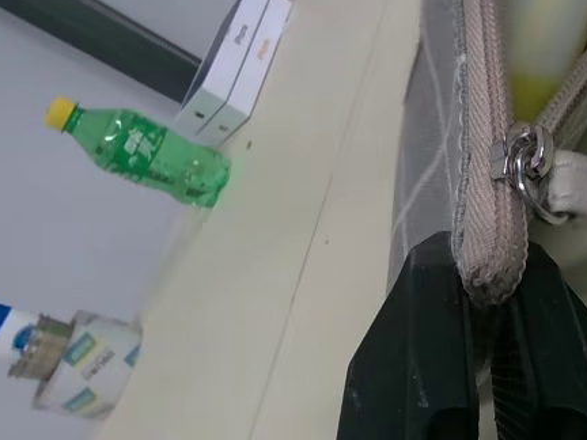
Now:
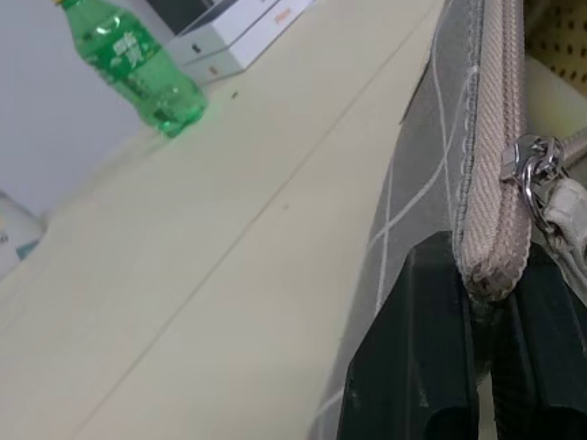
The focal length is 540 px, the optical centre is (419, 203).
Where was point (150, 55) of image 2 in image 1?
[159, 140]
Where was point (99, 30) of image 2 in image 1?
[107, 138]
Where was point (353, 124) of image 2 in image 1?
[361, 134]
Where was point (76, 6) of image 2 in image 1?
[78, 125]
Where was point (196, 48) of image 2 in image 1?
[199, 114]
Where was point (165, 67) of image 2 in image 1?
[178, 145]
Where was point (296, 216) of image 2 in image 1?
[341, 249]
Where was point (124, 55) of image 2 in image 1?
[137, 151]
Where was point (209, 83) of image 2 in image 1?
[224, 142]
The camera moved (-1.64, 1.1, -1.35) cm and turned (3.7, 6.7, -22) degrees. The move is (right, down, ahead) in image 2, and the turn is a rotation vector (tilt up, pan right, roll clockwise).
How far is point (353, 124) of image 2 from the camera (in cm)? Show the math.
In image 1: (361, 134)
Lens distortion: small
With the camera's turn undone = (361, 134) rotated by (-3.7, -6.7, 22) degrees = (322, 139)
Disparity in x = 322 - 353 = -31 px
Pixels from centre = 322 - 419 = -97 px
Depth = (focal length · move right - pixels from centre · move ahead) / disparity = (540 · (-1.64) - (-97) · (-1.35)) / (-31) = (-885.6 - 130.95) / (-31) = -1016.55 / (-31) = 32.8 cm
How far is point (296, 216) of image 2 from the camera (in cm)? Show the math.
In image 1: (341, 249)
Lens distortion: small
With the camera's turn undone = (341, 249) rotated by (-3.7, -6.7, 22) degrees = (257, 239)
Disparity in x = 257 - 296 = -39 px
Pixels from centre = 257 - 419 = -162 px
Depth = (focal length · move right - pixels from centre · move ahead) / disparity = (540 · (-1.64) - (-162) · (-1.35)) / (-39) = (-885.6 - 218.7) / (-39) = -1104.3 / (-39) = 28.3 cm
